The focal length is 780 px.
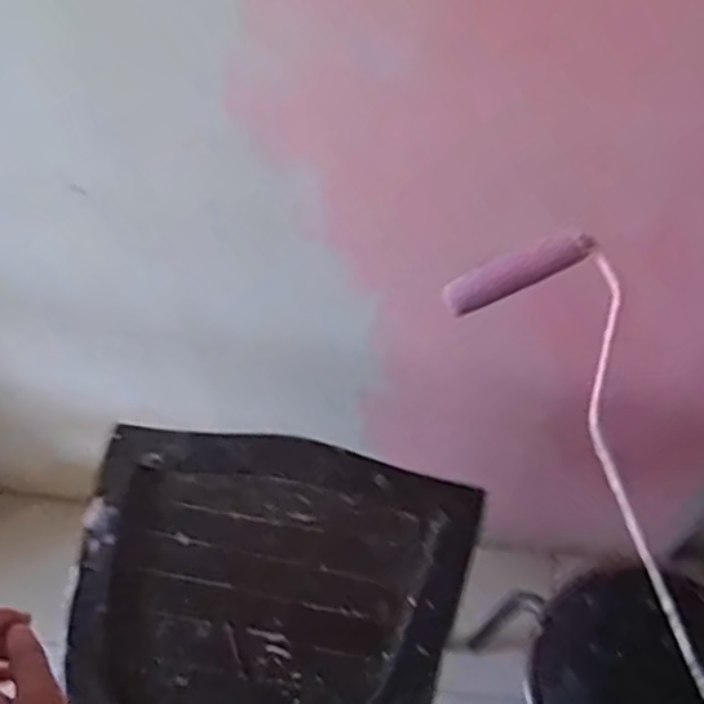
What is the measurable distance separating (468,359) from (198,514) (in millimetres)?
408

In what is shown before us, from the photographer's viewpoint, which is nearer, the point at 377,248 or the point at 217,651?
the point at 217,651

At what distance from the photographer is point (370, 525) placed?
0.85 metres

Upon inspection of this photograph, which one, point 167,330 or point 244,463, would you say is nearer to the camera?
point 244,463

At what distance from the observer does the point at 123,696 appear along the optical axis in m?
0.77

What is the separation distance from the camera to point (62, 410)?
4.481 ft

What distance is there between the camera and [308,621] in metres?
0.81

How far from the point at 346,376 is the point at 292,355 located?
8.6 centimetres

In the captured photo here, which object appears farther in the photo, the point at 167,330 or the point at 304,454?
the point at 167,330

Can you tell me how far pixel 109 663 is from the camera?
0.78 metres

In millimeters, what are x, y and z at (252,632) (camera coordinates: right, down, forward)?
(-104, 292, 800)

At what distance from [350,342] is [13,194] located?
1.503ft

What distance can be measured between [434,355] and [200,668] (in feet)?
1.62

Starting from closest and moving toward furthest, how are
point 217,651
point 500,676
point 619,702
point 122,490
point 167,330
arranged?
1. point 217,651
2. point 122,490
3. point 619,702
4. point 167,330
5. point 500,676

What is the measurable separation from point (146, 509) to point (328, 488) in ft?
0.68

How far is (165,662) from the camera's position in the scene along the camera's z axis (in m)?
0.79

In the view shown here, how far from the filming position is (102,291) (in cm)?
107.7

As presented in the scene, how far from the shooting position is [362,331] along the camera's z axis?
1.05 m

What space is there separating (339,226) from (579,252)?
355 mm

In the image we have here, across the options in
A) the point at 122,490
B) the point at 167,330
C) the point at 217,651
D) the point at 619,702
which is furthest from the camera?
the point at 167,330

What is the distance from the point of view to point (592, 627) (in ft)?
3.38

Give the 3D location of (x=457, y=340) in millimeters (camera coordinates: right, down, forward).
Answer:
(138, -15, 1012)

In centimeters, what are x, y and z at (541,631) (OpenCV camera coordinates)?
(25.8, 37.9, 103.5)
